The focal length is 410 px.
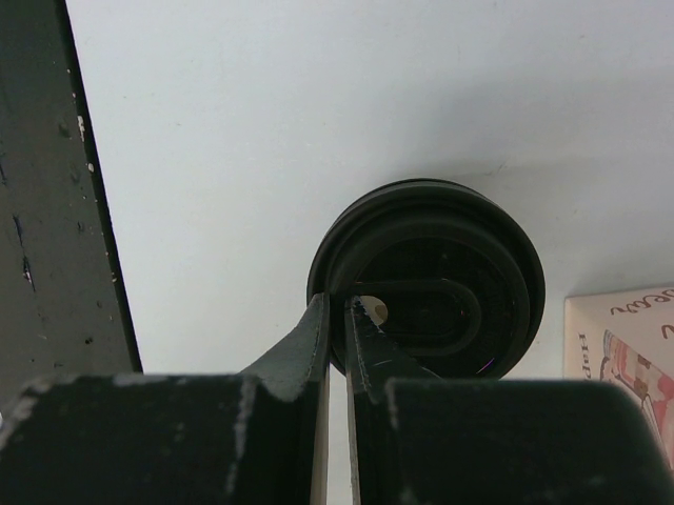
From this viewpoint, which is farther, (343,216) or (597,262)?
(597,262)

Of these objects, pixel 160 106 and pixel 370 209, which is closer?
pixel 370 209

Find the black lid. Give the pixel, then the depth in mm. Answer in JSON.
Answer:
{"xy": [442, 275], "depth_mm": 152}

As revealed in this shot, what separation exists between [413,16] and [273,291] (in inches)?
7.44

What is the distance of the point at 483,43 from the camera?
9.02 inches

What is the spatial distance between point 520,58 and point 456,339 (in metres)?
0.171

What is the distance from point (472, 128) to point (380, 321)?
0.480 feet

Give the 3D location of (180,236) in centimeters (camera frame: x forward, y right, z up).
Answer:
(27.6, -10.8, 1.3)

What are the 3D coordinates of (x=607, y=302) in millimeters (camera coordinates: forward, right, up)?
(251, 163, -29)

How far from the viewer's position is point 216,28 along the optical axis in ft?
0.780

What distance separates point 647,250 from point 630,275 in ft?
0.058

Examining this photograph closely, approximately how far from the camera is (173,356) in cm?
30.3

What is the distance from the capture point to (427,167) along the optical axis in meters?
0.251

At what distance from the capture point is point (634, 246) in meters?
0.255

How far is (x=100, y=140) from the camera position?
0.261 metres

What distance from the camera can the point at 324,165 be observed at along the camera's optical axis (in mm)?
256

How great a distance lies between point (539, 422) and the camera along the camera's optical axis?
0.032m

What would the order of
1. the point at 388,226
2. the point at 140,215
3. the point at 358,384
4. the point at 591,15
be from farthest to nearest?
the point at 140,215, the point at 591,15, the point at 388,226, the point at 358,384
